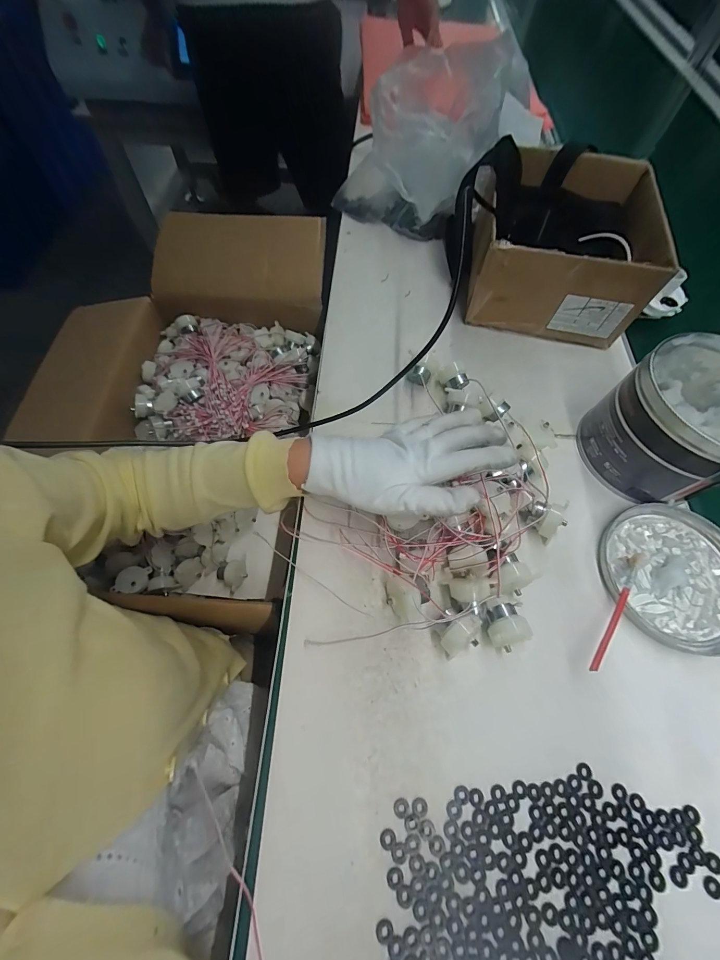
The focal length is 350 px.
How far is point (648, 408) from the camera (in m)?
0.28
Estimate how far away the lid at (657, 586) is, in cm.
31.8
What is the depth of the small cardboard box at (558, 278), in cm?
44.4
